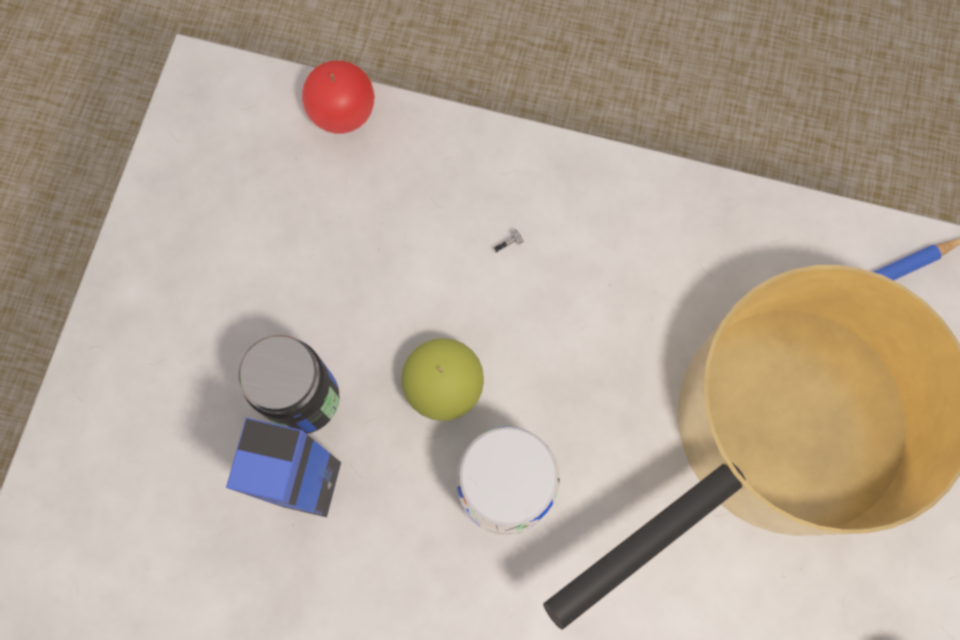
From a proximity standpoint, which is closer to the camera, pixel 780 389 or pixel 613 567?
pixel 613 567

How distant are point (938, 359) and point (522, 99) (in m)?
1.145

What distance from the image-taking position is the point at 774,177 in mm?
1749

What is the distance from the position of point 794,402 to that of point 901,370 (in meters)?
0.090

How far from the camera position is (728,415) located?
83.2 cm

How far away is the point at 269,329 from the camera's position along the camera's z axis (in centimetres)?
85.5

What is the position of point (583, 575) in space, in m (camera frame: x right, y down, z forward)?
(0.071, 0.174, 0.673)

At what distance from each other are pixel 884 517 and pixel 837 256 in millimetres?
240

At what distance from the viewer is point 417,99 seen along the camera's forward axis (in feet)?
2.985

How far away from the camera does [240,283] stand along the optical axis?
866 mm

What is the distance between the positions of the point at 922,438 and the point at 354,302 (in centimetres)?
48.3

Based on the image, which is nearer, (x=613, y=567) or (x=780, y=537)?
(x=613, y=567)

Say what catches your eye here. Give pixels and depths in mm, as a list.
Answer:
- bolt (510, 241): 865 mm
- box (284, 468): 637 mm

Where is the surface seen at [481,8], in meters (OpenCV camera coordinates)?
(0.003, -0.578, 1.834)

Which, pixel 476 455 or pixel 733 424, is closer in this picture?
pixel 476 455

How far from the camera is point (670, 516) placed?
0.693m

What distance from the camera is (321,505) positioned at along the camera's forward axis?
77.5 centimetres

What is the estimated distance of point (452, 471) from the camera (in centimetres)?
82.5
